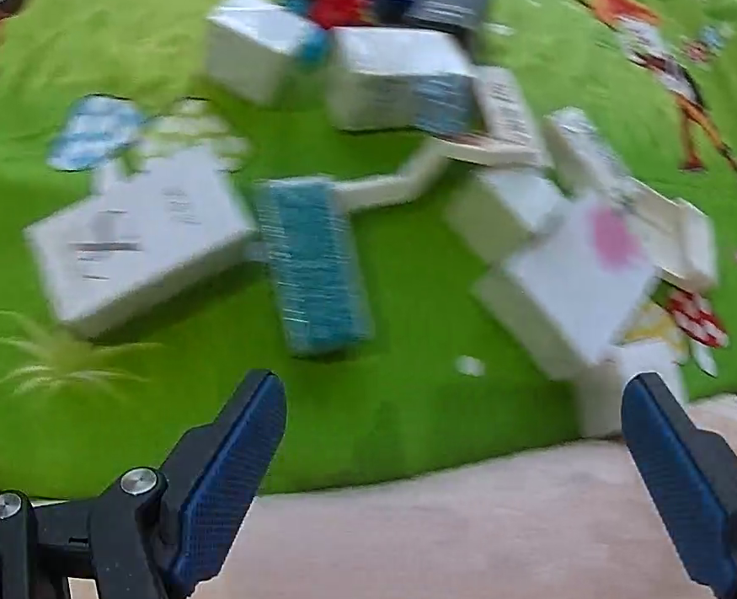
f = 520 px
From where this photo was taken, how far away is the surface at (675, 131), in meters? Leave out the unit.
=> 0.379
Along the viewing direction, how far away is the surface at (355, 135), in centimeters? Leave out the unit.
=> 27.2
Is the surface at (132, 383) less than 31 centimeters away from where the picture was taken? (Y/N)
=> Y
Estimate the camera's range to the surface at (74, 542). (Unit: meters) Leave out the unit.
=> 0.070
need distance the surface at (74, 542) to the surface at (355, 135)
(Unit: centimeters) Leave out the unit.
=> 24.4
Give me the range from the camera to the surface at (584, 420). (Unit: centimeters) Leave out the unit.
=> 25.2
